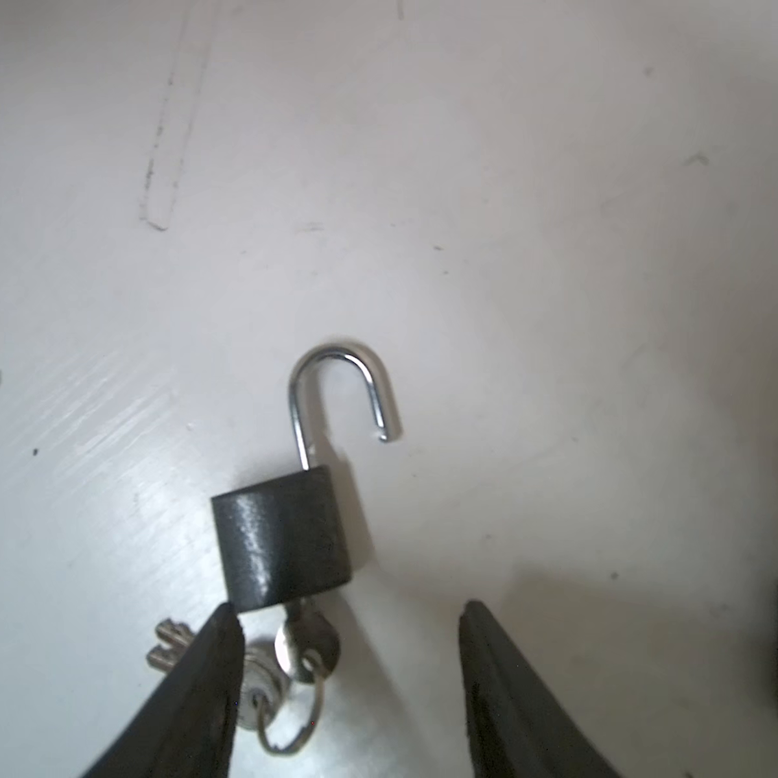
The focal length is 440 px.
Q1. How much more forward travel do the fingers need to be level with the padlock near (282, 539)? Write numbers in words.
A1. twenty-one millimetres

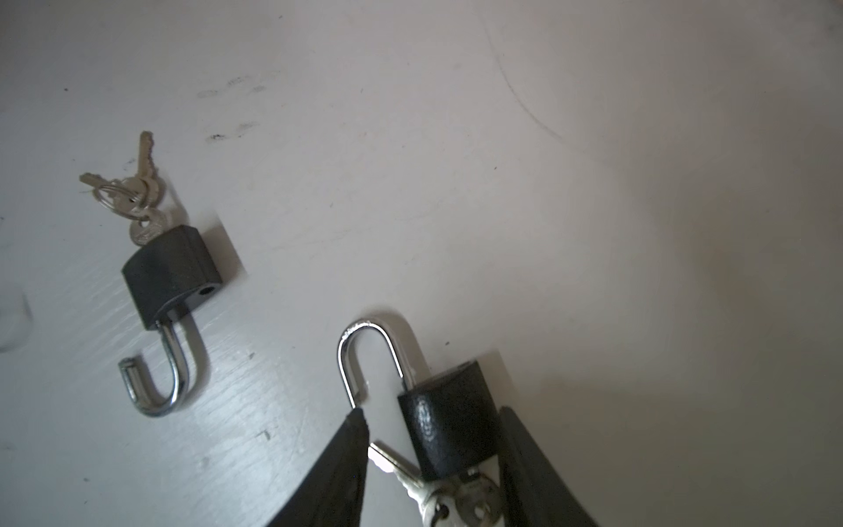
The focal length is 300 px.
Q2. How much more forward travel do the fingers need to be level with the open chrome shackle near (369, 347)? Write numbers in words.
A2. thirty-one millimetres

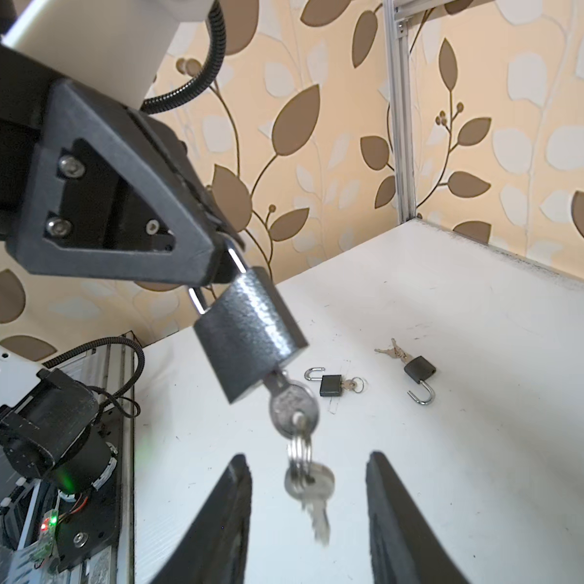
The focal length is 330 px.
Q3. How much more forward travel do the fingers need to be level with the padlock near (250, 334)? Write numbers in words.
A3. twenty millimetres

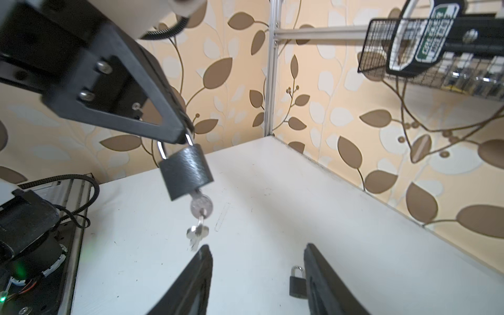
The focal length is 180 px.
Q4. How much more forward travel do the fingers need to be level with the key near (201, 206)? Write numbers in words.
A4. thirty-four millimetres

